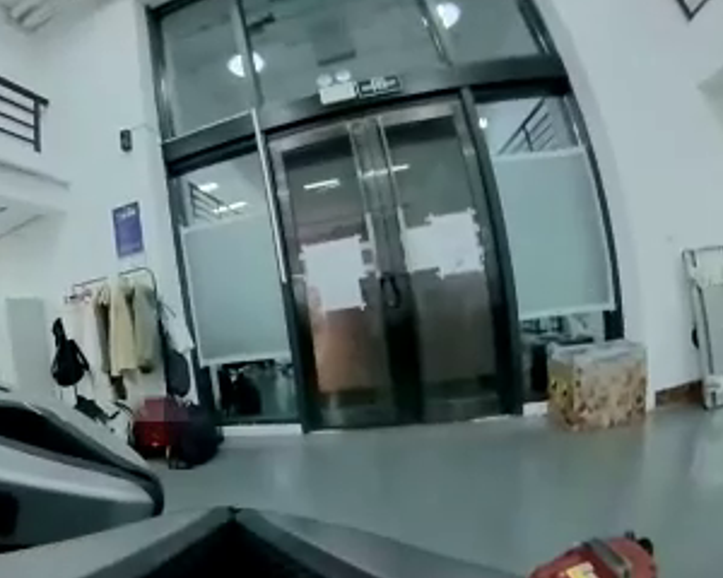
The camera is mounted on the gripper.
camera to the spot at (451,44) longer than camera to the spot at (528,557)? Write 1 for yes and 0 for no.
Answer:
1
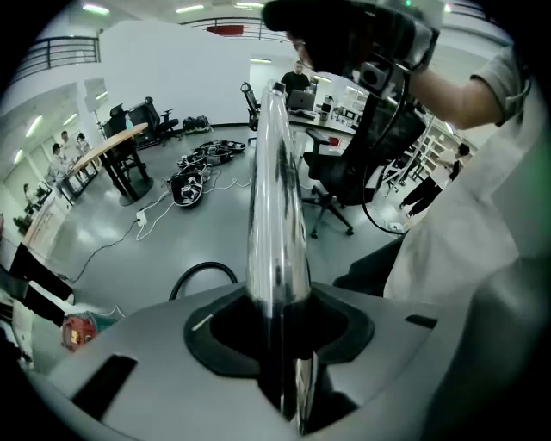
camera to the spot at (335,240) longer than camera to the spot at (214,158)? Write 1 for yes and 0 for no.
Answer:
0
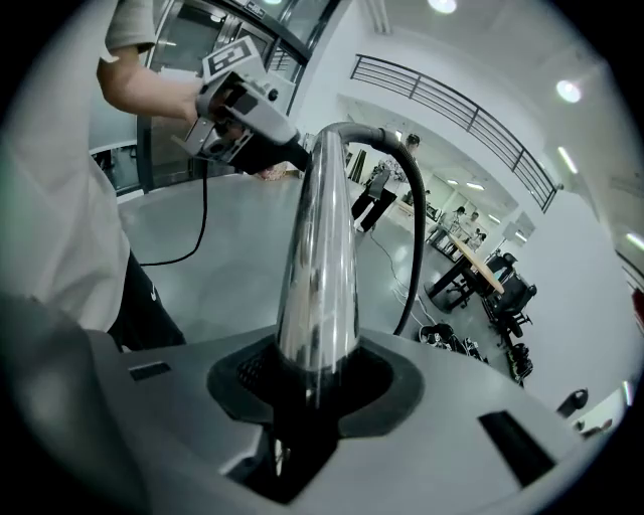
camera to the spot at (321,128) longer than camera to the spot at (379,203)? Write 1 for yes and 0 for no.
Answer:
1
